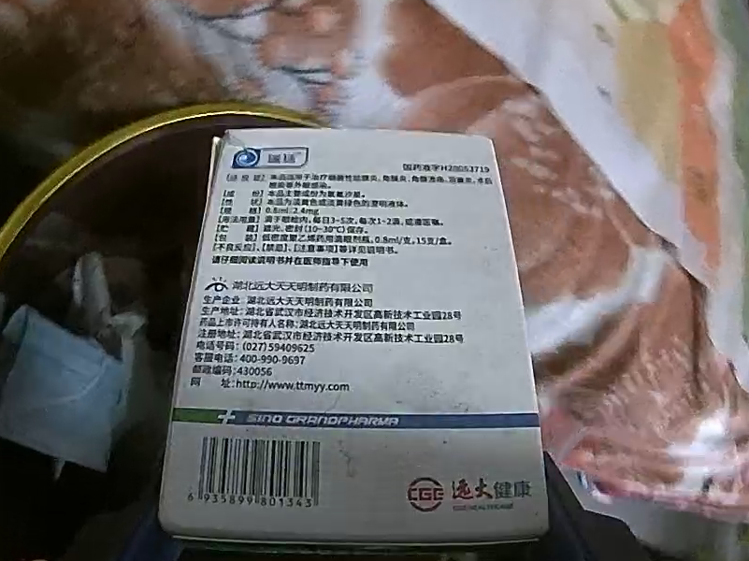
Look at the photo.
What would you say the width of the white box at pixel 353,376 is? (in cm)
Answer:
6.8 centimeters
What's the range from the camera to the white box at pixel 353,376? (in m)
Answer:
0.107 meters
